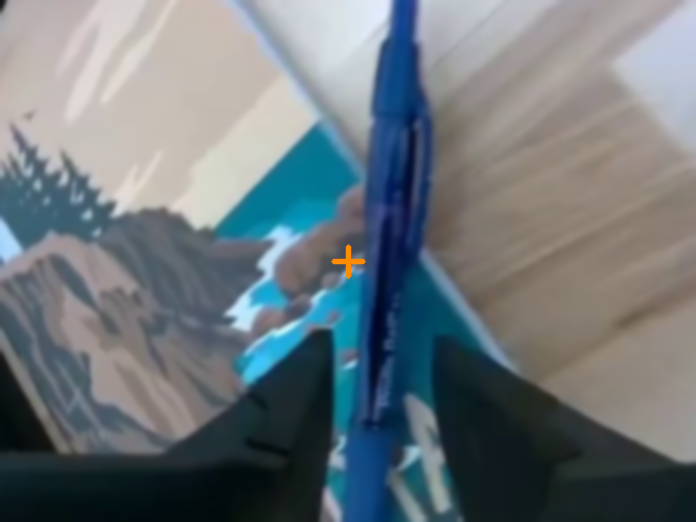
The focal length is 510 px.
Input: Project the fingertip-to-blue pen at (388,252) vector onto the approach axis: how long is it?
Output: Roughly 0.015 m.
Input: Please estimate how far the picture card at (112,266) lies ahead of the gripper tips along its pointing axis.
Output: Roughly 0.076 m.
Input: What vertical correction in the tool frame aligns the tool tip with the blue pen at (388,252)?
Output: Up: 0.019 m.
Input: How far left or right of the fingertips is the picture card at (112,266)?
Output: Left: 0.091 m.
